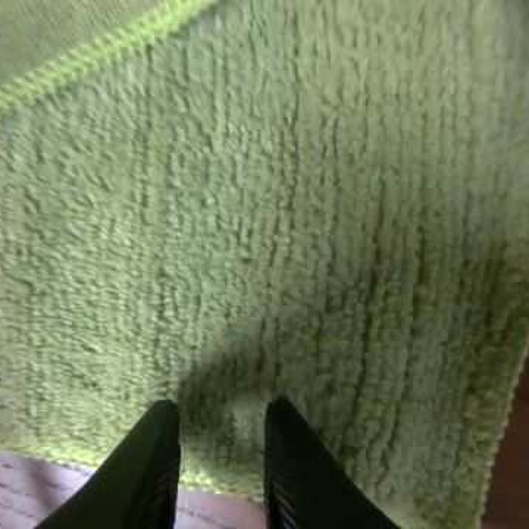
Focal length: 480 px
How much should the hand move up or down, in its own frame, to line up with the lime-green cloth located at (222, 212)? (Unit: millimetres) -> 40 mm up
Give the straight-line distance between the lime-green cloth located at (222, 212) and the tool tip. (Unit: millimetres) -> Around 45 mm
